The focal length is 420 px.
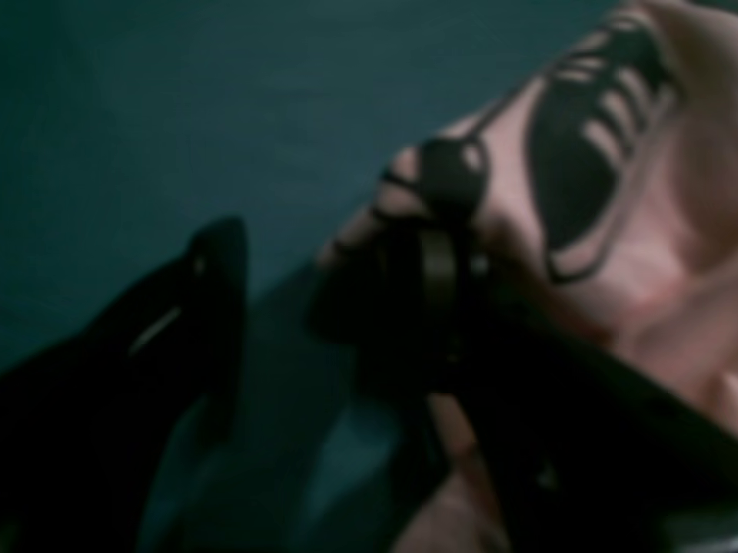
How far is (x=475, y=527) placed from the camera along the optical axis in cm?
13.8

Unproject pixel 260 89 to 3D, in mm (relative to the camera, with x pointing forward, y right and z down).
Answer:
(123, -33, -56)

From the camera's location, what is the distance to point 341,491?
136 mm

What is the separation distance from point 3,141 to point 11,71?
20 millimetres

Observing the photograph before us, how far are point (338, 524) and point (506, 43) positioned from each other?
0.162 meters

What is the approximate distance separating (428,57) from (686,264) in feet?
0.335

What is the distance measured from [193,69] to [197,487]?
129mm

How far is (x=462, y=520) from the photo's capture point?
0.138m

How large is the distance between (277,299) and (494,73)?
9.8 centimetres

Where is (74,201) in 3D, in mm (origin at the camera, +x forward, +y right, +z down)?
(116, -87, -22)

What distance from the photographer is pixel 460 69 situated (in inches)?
5.19

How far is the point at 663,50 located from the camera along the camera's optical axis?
0.131 metres

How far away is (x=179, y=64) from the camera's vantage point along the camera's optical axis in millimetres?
118

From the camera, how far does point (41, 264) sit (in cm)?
11.6

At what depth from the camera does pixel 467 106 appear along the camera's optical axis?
133 mm

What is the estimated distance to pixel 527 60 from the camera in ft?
0.443

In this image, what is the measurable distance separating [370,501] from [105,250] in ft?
0.381

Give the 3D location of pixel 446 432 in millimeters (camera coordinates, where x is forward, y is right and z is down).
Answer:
(138, 25, 51)
